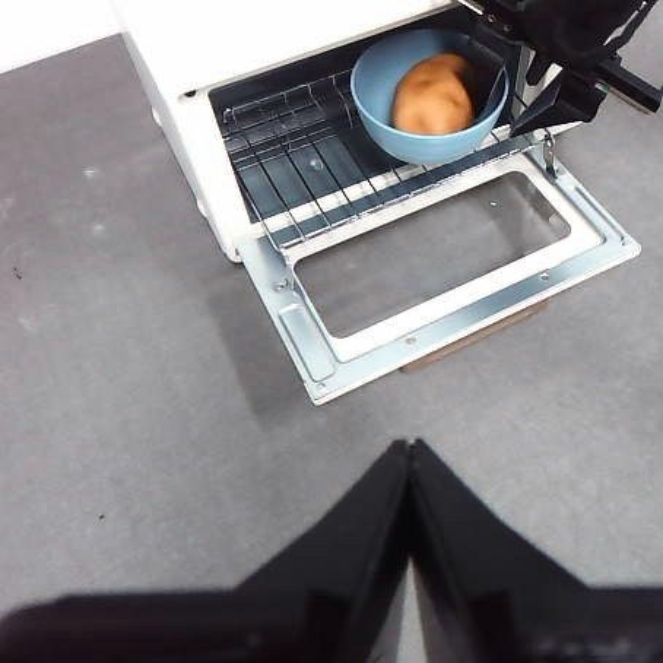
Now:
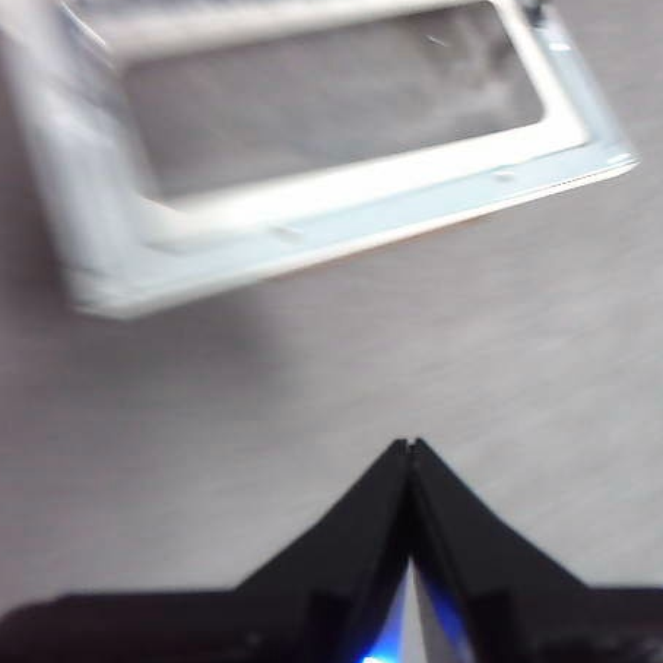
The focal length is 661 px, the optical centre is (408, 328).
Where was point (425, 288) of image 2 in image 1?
[510, 361]
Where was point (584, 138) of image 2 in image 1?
[599, 240]
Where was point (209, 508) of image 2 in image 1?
hidden
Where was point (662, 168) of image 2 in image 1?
out of view
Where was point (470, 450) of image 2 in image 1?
[560, 466]
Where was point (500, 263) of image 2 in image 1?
[563, 336]
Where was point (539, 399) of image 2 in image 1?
[609, 425]
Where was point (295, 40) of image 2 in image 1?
[401, 225]
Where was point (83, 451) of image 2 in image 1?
[307, 490]
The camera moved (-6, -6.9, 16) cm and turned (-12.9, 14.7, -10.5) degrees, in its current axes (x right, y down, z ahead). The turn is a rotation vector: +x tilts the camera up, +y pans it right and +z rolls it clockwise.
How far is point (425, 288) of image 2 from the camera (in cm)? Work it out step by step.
In image 1: (510, 361)
Lens distortion: small
With the camera's turn undone = (510, 361) rotated by (12.9, -14.7, 10.5) degrees = (346, 214)
Shift in x = 346 − 425 = -79 px
Pixels from centre = 346 − 408 = -62 px
Depth = (focal length × move right − pixels from centre × move ahead) ÷ shift = (661 × (-6) − (-62) × 16) ÷ (-79) = (-3966 − (-992)) ÷ (-79) = -2974 ÷ (-79) = 37.6 cm
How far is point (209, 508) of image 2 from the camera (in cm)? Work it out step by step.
In image 1: hidden, so can't triangulate
Depth by eye ≈ 30.1 cm
